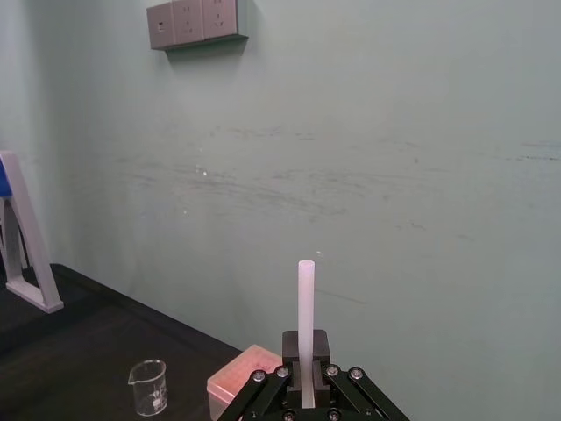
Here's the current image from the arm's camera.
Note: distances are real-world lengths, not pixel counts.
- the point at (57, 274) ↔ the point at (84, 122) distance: 0.578 m
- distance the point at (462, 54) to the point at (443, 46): 0.031 m
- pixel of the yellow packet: can't see any yellow packet
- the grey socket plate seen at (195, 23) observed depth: 0.717 m
